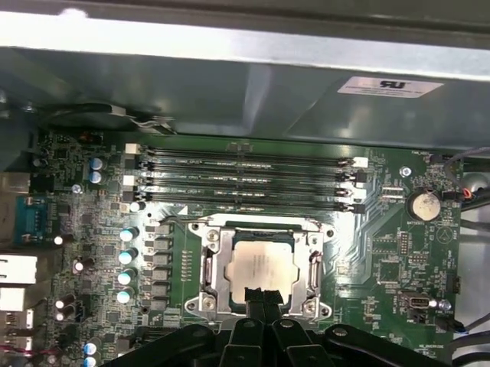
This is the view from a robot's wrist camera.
Teleop here, how wide is the coin battery so I can set the jaws? Tell me briefly.

2.4 cm

Where along the depth axis is the cpu, counting from the camera? Tell me briefly.

I'd say 20.7 cm.

In this picture, how far from the camera is the coin battery? Tell me briefly.

The coin battery sits about 21.4 cm away.

